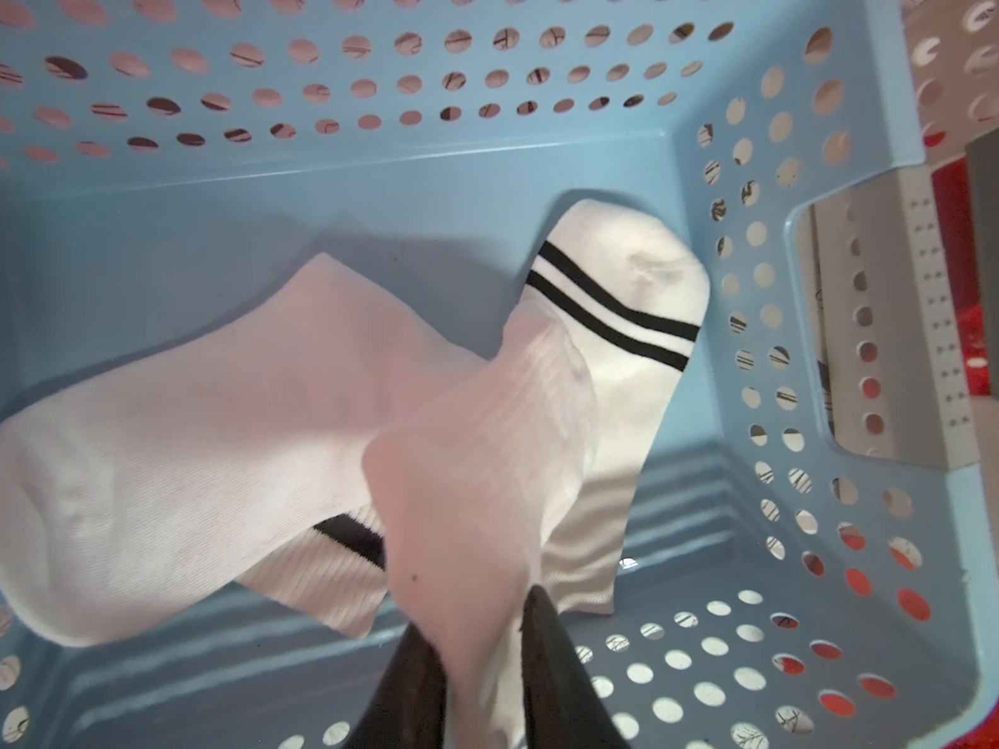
To grasp the blue basket at (125, 226), the jaws have to slide left.
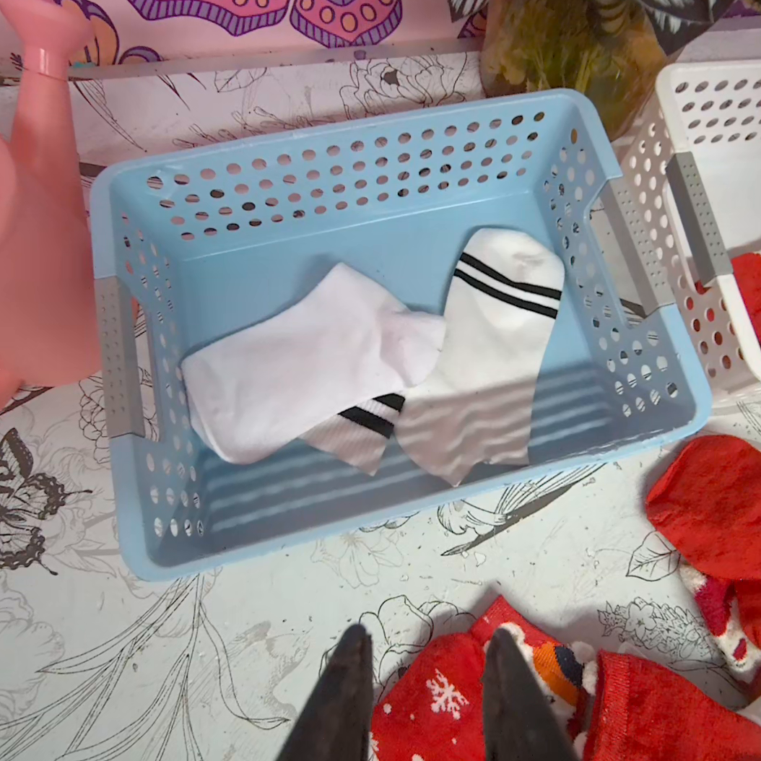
To grasp the blue basket at (225, 224), the jaws have to slide left.
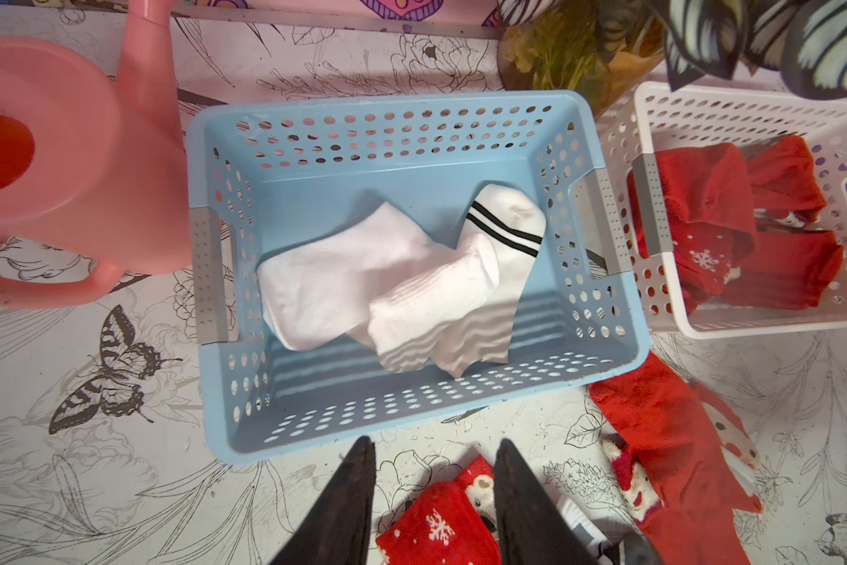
To grasp the blue basket at (293, 169), the jaws have to slide left.
